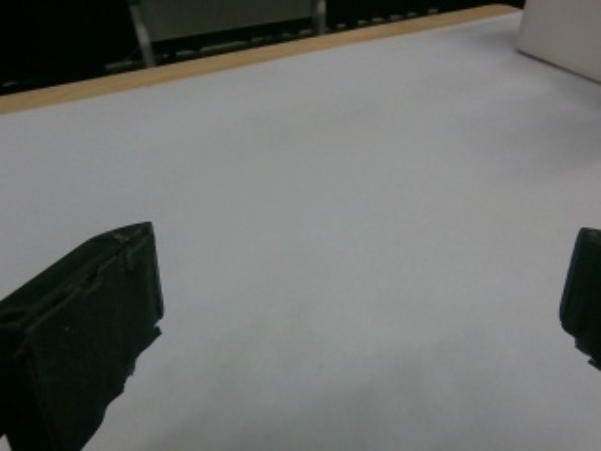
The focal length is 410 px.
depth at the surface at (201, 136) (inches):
12.8
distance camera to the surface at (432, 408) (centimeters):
16.1
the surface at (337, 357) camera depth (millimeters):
179
